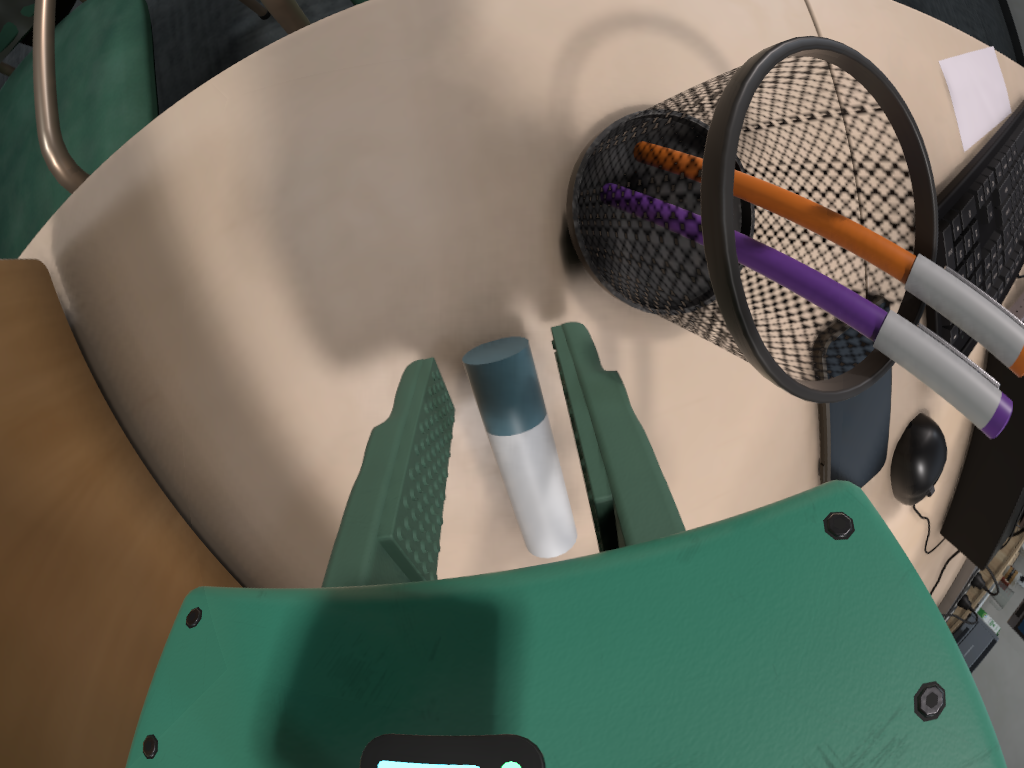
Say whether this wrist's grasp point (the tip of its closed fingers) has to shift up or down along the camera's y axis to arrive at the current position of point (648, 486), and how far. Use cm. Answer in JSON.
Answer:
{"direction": "down", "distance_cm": 2.8}

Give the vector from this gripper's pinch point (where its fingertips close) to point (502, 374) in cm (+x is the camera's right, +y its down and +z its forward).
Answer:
(0.1, 0.8, -0.3)

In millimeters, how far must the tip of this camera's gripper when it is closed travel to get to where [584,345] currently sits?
41

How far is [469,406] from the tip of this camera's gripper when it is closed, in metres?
0.035

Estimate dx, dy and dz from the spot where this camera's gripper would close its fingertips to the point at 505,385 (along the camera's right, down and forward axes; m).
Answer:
(0.002, 0.011, -0.002)

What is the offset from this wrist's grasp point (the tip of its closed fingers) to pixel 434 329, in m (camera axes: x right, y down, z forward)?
(-0.025, -0.010, 0.012)

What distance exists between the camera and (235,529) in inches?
7.03

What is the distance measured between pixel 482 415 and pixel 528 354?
29 mm

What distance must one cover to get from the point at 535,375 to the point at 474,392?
0.023 meters

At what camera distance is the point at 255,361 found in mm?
151

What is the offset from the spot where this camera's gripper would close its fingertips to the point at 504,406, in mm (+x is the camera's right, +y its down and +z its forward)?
(2, 19, 1)

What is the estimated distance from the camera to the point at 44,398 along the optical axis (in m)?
0.090

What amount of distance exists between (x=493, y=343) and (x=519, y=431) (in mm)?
35

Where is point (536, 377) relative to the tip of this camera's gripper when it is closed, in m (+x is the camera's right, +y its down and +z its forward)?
(0.013, 0.009, 0.007)

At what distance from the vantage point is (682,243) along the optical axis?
15.5 centimetres

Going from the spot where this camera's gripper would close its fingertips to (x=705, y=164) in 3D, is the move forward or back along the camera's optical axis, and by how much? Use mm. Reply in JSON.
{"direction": "back", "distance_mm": 86}

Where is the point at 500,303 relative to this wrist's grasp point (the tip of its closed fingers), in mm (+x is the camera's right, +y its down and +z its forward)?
(0, -20, 12)

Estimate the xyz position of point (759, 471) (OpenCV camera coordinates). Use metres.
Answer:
(0.144, 0.051, 0.213)

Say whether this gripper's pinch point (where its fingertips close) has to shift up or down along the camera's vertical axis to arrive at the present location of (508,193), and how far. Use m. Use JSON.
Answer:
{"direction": "up", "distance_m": 0.059}

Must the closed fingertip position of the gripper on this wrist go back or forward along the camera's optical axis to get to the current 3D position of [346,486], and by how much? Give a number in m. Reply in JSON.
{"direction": "forward", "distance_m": 0.032}
